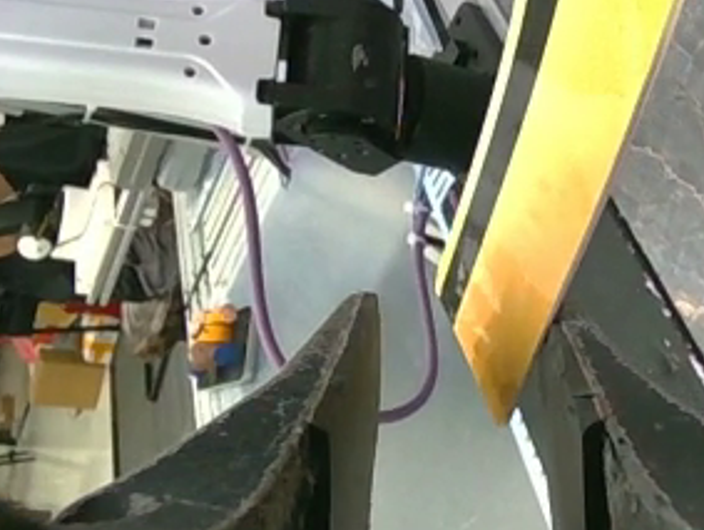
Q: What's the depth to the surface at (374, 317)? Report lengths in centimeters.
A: 14cm
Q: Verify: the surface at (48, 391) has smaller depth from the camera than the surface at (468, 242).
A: No
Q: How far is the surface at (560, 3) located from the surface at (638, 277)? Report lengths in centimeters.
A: 32cm
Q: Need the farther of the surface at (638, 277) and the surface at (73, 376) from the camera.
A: The surface at (73, 376)
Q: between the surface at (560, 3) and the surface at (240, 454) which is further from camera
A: The surface at (560, 3)
